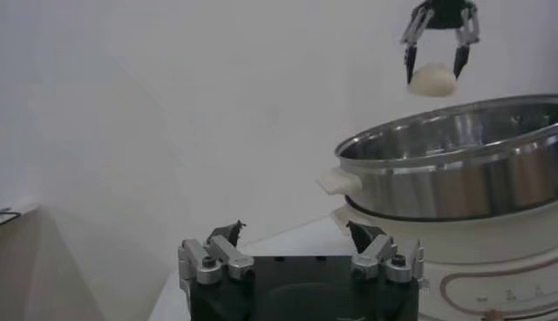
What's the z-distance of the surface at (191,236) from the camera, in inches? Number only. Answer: 26.7
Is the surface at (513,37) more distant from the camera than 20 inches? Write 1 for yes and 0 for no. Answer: 1
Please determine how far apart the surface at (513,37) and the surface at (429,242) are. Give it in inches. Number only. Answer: 31.4
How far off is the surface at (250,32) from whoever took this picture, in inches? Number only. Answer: 24.8
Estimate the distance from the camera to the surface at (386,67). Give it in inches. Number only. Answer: 28.4
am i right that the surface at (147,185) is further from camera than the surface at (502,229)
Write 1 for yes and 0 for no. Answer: 1
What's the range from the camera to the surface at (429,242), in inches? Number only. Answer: 12.0
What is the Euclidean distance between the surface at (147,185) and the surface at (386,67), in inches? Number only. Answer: 25.2
